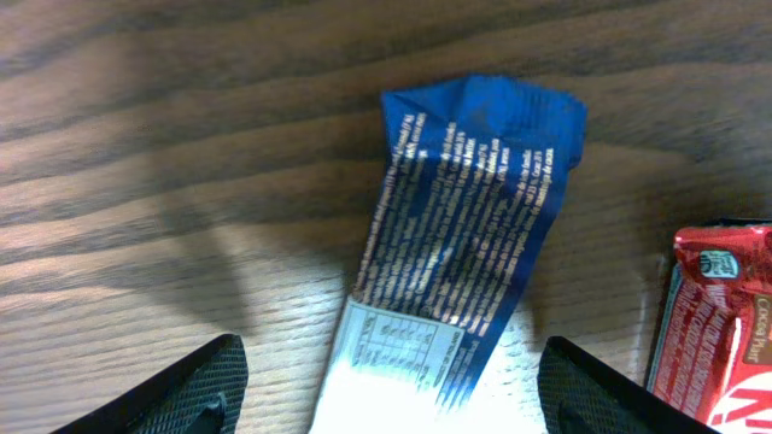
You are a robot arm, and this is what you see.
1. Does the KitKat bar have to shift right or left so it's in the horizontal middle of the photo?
left
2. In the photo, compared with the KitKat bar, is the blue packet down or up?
up
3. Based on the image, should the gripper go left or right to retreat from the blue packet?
left
